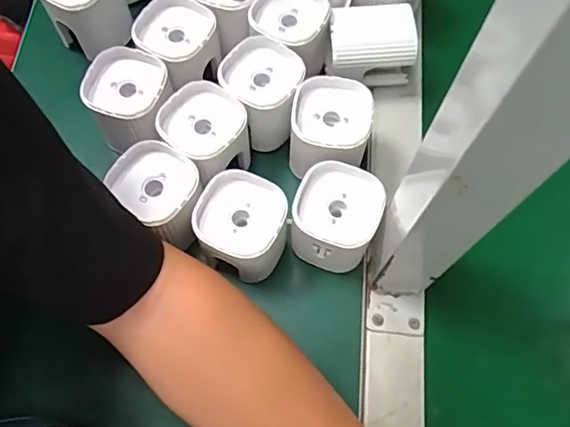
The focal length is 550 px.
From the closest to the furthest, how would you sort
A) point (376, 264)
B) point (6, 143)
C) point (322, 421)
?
point (6, 143) → point (322, 421) → point (376, 264)

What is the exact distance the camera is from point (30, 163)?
0.873 feet

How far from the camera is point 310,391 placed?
1.061ft

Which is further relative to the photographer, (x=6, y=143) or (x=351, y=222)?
(x=351, y=222)

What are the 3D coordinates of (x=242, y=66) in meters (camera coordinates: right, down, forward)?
(-0.030, -0.105, 0.393)

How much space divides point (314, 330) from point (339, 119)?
14.8cm

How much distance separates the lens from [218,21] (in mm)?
409

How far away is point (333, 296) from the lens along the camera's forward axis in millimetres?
393

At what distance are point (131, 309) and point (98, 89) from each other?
16.8 centimetres

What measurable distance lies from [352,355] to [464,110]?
18.5 cm

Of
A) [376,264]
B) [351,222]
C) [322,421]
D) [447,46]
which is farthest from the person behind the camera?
[447,46]

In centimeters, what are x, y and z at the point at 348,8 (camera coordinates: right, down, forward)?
(4.9, -15.7, 42.3)

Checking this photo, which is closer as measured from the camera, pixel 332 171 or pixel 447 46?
pixel 332 171

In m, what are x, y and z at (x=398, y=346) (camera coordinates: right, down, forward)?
(0.078, 0.091, 0.377)

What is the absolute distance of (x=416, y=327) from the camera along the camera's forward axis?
1.251ft

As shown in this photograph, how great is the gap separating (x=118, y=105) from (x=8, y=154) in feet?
0.463

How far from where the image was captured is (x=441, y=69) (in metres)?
0.485

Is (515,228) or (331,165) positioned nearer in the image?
(331,165)

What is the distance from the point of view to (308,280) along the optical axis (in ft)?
1.302

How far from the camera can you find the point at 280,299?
39.3 centimetres

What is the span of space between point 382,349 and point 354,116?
16.1 cm

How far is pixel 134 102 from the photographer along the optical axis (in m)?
0.393

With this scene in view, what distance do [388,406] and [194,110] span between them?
23.8 cm
